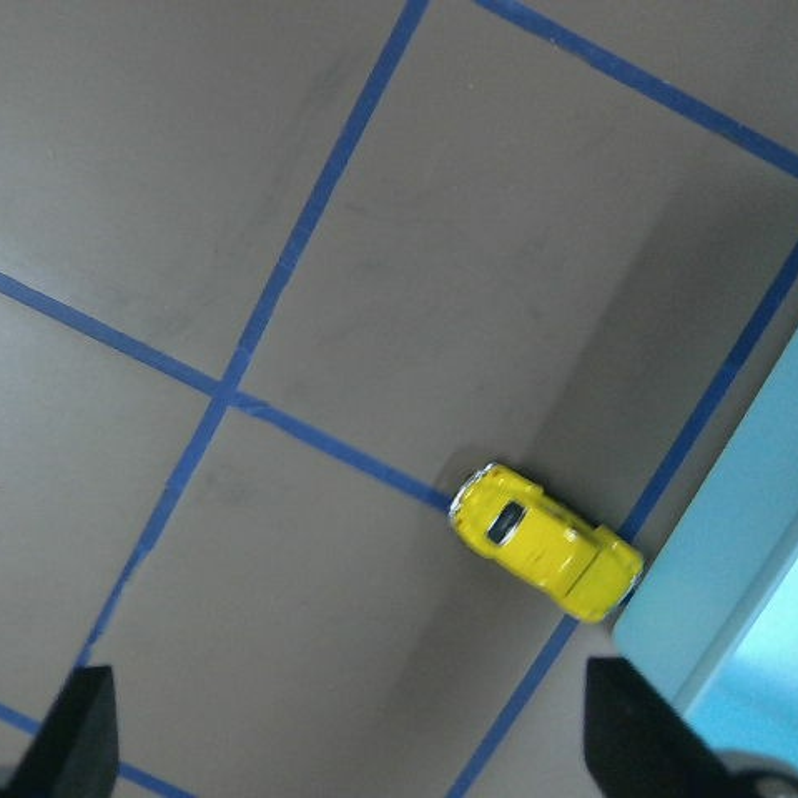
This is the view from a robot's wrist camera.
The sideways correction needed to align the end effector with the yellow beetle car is 14.0 cm to the right.
